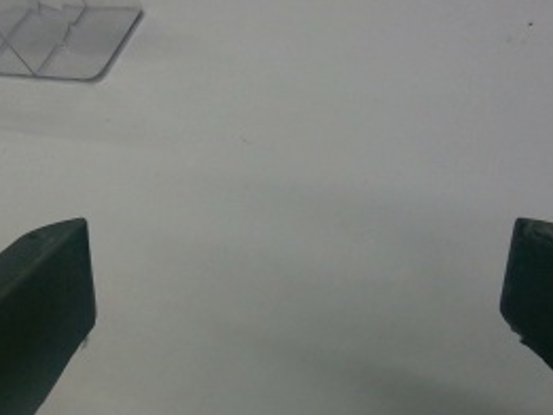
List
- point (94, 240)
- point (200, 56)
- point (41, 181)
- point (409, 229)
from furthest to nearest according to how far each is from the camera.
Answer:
1. point (200, 56)
2. point (41, 181)
3. point (94, 240)
4. point (409, 229)

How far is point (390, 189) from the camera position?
0.547 feet

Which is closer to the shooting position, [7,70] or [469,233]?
[469,233]

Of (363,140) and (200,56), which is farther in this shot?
(200,56)

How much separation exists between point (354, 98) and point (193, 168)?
0.073 meters

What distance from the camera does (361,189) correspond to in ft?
0.555

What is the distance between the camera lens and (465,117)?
0.177 metres

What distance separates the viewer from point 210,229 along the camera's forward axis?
172mm

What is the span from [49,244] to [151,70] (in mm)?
170

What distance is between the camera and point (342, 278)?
0.153m

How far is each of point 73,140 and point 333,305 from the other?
146mm

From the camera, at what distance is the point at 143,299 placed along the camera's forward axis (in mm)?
162

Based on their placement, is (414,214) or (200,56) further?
(200,56)

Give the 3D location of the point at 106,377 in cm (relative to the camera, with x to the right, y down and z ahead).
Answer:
(-5.6, 5.7, 14.9)

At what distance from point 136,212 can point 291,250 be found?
0.066 metres

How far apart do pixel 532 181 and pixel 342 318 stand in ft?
0.262

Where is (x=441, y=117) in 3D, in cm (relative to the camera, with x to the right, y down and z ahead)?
(6.3, -3.4, 17.9)

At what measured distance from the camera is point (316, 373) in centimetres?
13.8

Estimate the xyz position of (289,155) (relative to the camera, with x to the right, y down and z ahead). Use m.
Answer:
(0.005, -0.020, 0.183)

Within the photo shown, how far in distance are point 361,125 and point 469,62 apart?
0.053m

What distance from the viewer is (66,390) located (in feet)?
0.489

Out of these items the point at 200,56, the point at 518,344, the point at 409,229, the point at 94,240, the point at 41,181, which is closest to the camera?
the point at 518,344

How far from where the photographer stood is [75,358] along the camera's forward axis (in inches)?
6.08
